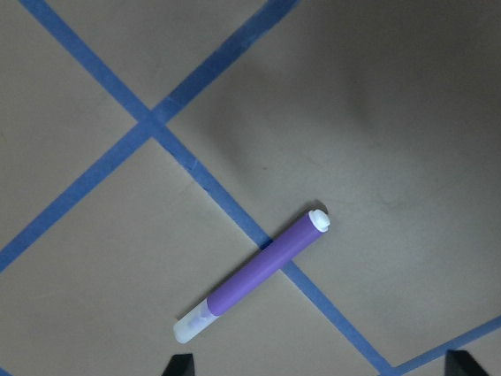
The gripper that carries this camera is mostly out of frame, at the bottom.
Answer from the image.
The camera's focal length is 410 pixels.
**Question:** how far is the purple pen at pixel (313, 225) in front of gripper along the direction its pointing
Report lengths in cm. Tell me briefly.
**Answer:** Something like 6.6 cm.

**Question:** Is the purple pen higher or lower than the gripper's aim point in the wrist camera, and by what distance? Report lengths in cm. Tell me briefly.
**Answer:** 4.5 cm up relative to the gripper axis.

